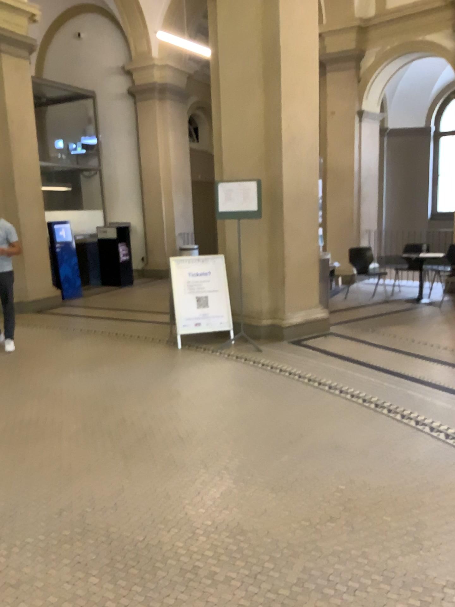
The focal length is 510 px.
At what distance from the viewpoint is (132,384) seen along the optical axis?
4.53 meters

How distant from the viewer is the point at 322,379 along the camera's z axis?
14.7ft

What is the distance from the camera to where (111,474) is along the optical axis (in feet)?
9.81

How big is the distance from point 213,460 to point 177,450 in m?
0.27

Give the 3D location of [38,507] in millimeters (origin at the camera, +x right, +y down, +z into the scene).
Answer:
(-1006, 1085, 2686)

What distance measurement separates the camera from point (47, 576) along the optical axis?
2.19m

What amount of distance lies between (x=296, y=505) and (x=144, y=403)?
181cm

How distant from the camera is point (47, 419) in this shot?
382 cm

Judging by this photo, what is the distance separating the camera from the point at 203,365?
4.98 m

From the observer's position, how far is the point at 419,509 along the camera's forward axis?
254 cm

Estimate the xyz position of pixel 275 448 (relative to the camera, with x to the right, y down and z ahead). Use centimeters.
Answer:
(30, 93, 324)

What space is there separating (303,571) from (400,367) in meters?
2.90

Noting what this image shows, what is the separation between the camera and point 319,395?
13.5ft

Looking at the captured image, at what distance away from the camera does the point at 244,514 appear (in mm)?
2545

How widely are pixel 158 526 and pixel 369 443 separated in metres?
1.48

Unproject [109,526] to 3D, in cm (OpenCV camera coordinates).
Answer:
(-59, 110, 250)

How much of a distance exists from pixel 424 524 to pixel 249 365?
8.66 feet
